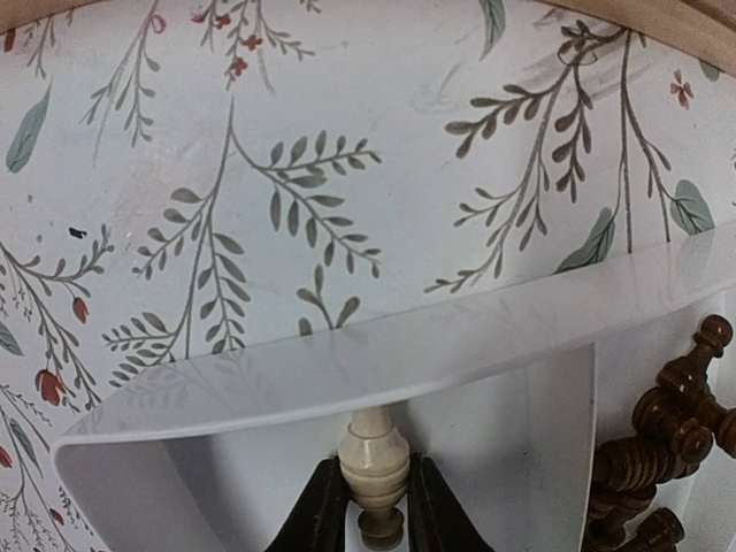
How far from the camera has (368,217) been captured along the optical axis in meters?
0.08

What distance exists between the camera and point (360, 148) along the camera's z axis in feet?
0.27

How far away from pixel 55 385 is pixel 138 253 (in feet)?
0.18

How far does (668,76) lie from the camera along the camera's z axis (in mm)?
80

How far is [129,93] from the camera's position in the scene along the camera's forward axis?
0.07 m

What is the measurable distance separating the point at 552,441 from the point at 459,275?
0.05 m

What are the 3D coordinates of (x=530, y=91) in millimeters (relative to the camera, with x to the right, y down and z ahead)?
(38, -43, 80)

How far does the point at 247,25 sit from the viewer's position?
0.242ft

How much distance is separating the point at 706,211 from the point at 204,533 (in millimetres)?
182

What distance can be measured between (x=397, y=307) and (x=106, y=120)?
8.4 centimetres

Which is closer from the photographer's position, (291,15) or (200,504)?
(291,15)

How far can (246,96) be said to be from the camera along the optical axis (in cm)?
7.7

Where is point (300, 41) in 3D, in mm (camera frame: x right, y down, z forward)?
(-15, -51, 75)

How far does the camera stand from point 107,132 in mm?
76

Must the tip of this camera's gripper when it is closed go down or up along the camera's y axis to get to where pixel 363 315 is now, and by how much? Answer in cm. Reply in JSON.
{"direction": "up", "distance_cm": 4.3}

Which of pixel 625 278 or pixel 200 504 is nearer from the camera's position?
pixel 625 278

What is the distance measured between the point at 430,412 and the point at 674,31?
0.397 ft

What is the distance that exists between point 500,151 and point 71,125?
106mm

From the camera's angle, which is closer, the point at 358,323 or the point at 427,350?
the point at 427,350

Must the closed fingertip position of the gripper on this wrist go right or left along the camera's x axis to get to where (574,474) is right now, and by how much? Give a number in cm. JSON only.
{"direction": "right", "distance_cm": 4.2}

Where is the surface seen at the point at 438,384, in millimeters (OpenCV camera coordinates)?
(10, 15, 53)

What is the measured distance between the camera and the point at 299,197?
82 mm

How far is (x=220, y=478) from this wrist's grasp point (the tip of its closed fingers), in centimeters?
4.3

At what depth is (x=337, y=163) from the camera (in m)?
0.08

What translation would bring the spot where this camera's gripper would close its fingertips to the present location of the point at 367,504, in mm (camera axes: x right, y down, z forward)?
(-2, 4, -9)
